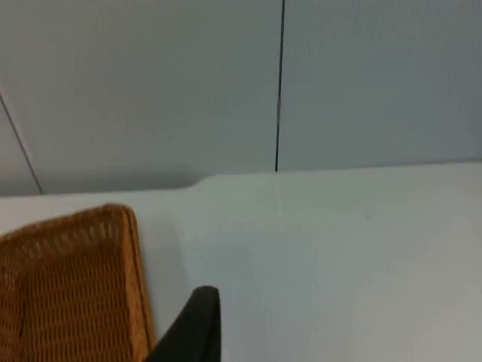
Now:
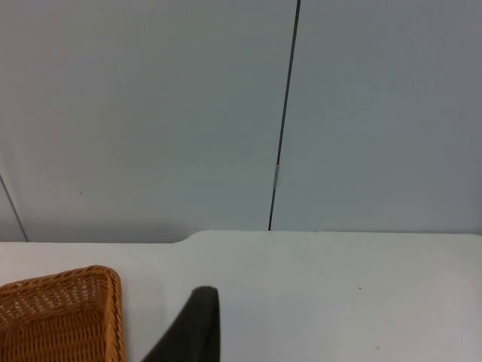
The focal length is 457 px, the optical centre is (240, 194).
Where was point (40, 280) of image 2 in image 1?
[58, 220]
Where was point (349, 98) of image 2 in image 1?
[346, 22]
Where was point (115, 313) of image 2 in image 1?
[133, 246]
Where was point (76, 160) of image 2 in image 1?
[84, 107]
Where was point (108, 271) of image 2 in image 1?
[123, 208]
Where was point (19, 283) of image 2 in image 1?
[39, 224]
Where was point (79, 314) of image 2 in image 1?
[98, 252]
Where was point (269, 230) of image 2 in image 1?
[276, 170]
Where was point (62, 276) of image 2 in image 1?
[79, 215]
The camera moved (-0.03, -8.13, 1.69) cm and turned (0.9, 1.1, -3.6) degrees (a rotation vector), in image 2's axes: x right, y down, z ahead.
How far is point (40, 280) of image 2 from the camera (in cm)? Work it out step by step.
Same point in image 1: (58, 220)
Lens distortion: small
With the camera's turn undone = (58, 220) rotated by (-0.9, -1.1, 3.6) degrees = (46, 216)
Parallax in y = 216 - 280 = -64 px
Pixels from centre = 216 - 194 = 22 px
Depth = (focal length · move down - pixels from centre · move ahead) / parallax = (457 · (-8.13) - 22 · 1.69) / (-64) = (-3715.41 - 37.18) / (-64) = -3752.59 / (-64) = 58.6 cm
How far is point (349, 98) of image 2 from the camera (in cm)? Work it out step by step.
Same point in image 1: (346, 22)
Lens distortion: small
With the camera's turn undone = (346, 22) rotated by (-0.9, -1.1, 3.6) degrees = (346, 38)
Parallax in y = 38 - 98 = -60 px
Pixels from centre = 38 - 194 = -156 px
Depth = (focal length · move down - pixels from centre · move ahead) / parallax = (457 · (-8.13) - (-156) · 1.69) / (-60) = (-3715.41 - (-263.64)) / (-60) = -3451.77 / (-60) = 57.5 cm
